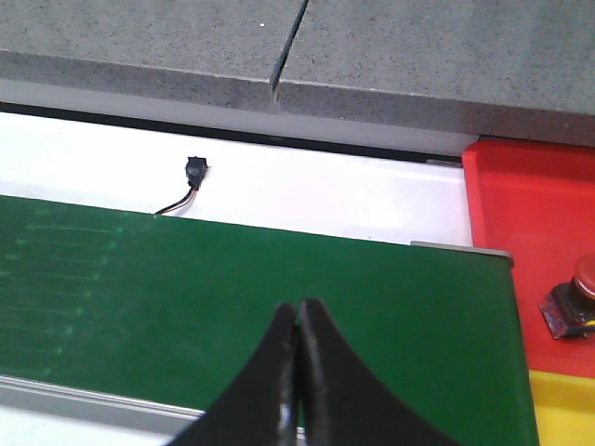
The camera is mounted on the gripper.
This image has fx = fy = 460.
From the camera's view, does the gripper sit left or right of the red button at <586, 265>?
Left

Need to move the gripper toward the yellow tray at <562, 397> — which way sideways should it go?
Right

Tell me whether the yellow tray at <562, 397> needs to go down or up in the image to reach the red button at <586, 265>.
Up

